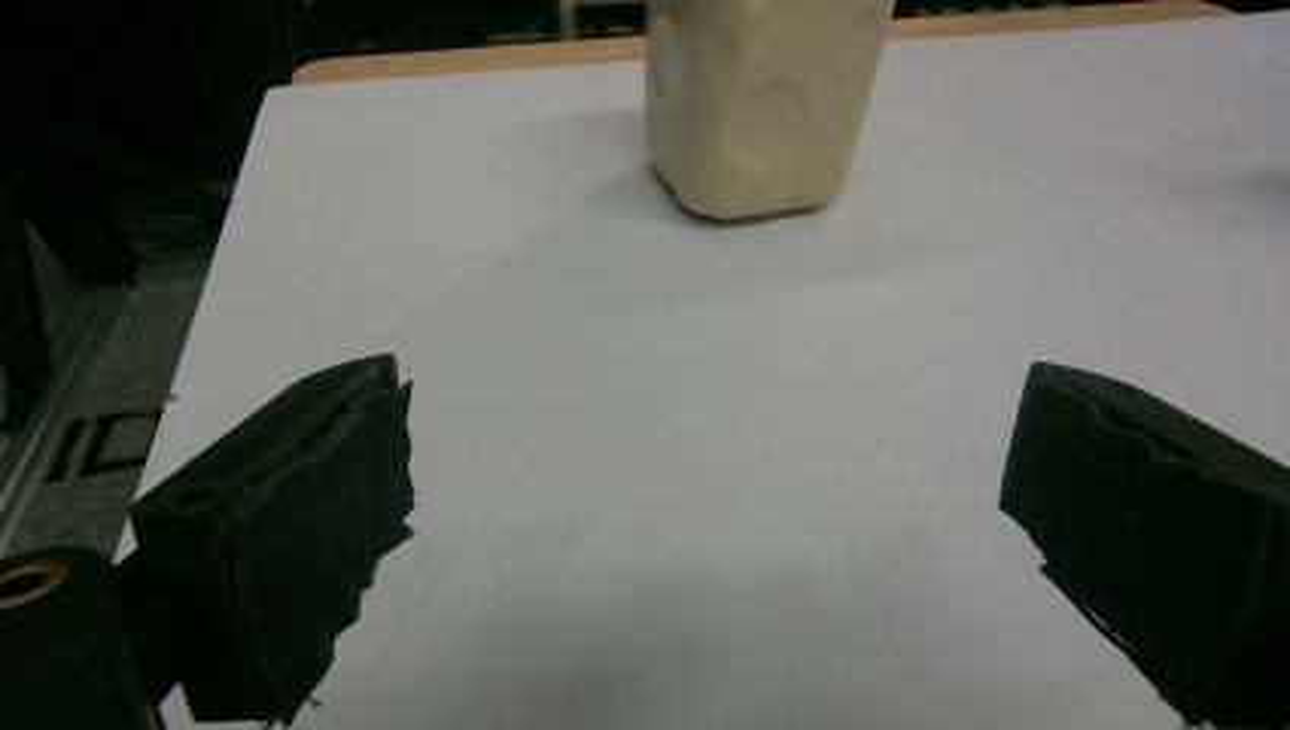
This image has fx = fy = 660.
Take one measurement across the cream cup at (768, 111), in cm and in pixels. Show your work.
Actual size ≈ 9.3 cm
Opposite edges: (646, 111), (865, 111)
Apparent size = 865 − 646 = 219 px
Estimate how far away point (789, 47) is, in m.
0.235
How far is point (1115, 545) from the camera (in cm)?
7.4
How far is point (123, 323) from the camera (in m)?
1.118
